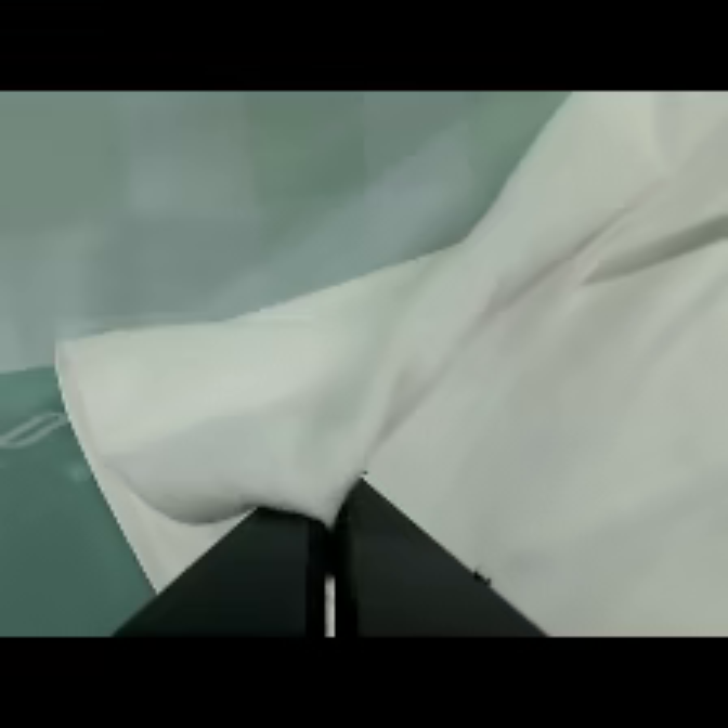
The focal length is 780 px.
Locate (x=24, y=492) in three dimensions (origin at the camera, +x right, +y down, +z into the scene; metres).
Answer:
(-0.099, 0.036, 0.245)

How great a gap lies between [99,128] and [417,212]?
10.8 centimetres

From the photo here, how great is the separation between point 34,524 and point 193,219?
0.359ft

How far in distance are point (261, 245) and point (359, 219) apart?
35 mm

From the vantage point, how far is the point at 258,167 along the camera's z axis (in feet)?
0.829

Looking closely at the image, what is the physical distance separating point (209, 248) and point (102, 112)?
2.02 inches

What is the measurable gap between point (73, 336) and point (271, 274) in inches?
2.61

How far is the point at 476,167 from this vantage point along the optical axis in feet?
0.908

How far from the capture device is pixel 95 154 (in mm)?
237

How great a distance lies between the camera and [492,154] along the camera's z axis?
278mm

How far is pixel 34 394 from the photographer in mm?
242

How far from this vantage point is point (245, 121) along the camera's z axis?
0.815 ft

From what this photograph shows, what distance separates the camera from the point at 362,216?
26.7 cm

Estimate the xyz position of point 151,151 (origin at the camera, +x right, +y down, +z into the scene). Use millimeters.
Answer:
(-58, -70, 241)

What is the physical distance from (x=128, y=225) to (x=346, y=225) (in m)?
0.072

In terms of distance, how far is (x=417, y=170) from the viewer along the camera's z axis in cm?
27.0

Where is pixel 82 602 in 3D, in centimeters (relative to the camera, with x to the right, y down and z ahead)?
(-8.3, 7.4, 25.5)

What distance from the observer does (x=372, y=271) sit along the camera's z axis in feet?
0.892
